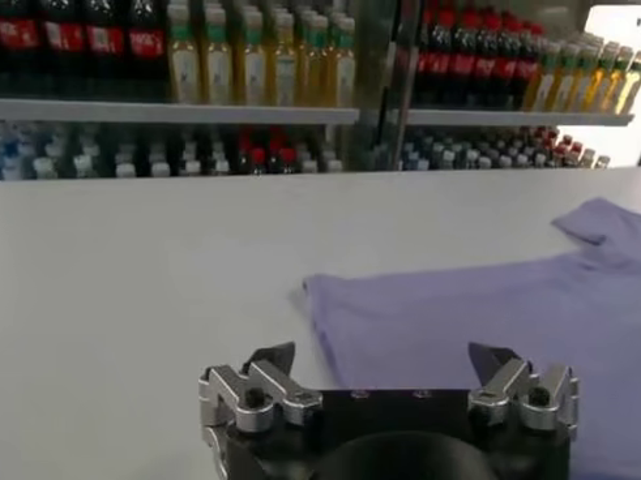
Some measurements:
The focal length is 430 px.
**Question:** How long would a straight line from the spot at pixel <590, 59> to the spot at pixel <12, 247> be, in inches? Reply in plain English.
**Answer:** Measured point to point, the spot at pixel <590, 59> and the spot at pixel <12, 247> are 56.8 in apart.

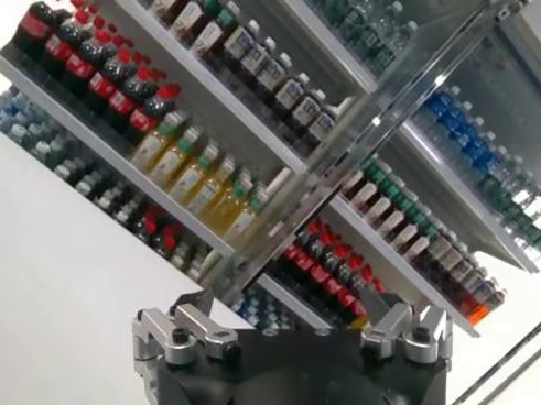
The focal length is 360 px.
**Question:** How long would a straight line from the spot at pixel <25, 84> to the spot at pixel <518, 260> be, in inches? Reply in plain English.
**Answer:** Measured point to point, the spot at pixel <25, 84> and the spot at pixel <518, 260> are 70.8 in apart.

